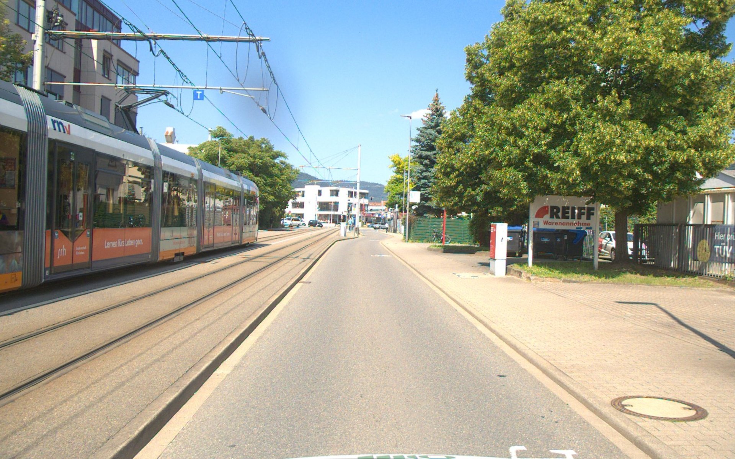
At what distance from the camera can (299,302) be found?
469 inches

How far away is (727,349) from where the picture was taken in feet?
24.9

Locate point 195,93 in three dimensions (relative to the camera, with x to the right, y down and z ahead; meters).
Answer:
(-5.46, -3.88, 18.99)

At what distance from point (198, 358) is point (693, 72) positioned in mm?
15200

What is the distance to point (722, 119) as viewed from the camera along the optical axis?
61.0 feet

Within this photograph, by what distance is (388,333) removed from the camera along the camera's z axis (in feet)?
28.7

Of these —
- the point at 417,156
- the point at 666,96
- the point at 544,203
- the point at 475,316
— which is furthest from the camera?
the point at 417,156

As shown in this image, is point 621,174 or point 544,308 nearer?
point 544,308

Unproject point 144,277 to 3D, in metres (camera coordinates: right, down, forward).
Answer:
(-5.17, 1.11, 13.96)

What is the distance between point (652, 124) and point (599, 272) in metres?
4.28

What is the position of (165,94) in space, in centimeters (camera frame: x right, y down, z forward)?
(-637, -383, 1895)

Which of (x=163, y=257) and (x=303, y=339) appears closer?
(x=303, y=339)

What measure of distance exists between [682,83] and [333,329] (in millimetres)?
13089

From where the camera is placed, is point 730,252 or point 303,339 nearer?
point 303,339

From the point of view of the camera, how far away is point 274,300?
1129 centimetres

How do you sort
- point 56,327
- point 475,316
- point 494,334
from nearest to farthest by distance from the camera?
point 56,327 → point 494,334 → point 475,316

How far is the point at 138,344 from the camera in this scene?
676 centimetres

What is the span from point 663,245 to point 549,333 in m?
14.5

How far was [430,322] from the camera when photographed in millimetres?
9917

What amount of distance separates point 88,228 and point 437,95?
152 ft

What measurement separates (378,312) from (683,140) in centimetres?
1041

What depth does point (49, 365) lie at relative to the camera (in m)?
5.69

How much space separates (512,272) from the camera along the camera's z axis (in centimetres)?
1777
